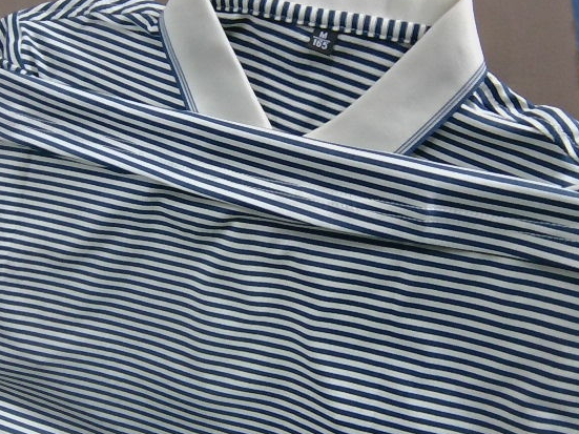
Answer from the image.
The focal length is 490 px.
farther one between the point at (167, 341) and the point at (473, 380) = The point at (167, 341)
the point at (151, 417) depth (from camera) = 12 inches
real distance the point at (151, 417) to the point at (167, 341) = 2 inches
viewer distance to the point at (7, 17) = 13 inches
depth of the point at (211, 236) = 12 inches
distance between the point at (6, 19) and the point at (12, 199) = 5 inches
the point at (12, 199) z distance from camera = 13 inches
